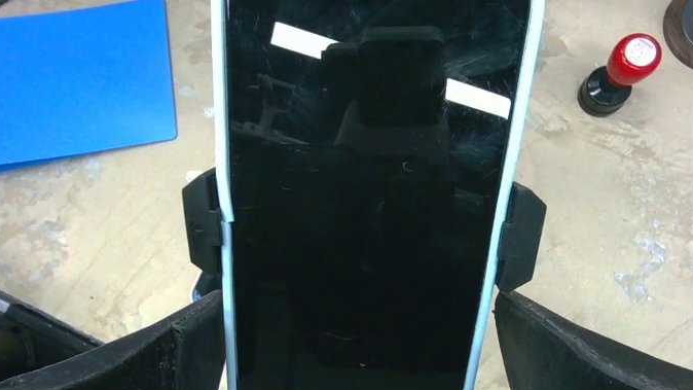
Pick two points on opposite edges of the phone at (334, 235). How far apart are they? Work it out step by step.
Real span ≈ 8.5 cm
Opposite edges: (221, 235), (539, 235)
Apparent span = 539 - 221 = 318 px
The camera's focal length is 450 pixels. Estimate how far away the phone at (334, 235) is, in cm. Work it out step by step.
Distance = focal length × real span / apparent span = 450 × 8.5 / 318 = 12.0 cm
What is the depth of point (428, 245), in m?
0.119
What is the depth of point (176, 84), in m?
0.451
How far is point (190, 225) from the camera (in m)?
0.122
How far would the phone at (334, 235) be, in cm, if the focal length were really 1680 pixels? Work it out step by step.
Distance = focal length × real span / apparent span = 1680 × 8.5 / 318 = 44.9 cm
